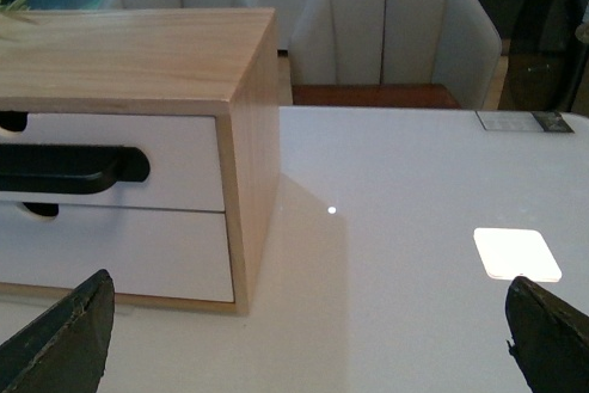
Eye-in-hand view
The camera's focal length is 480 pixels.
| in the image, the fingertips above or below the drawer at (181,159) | below |
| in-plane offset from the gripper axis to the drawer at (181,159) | 2.9 inches left; 3.5 inches down |
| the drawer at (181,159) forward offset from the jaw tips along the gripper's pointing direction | 9.1 inches |
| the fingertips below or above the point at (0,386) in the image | above |
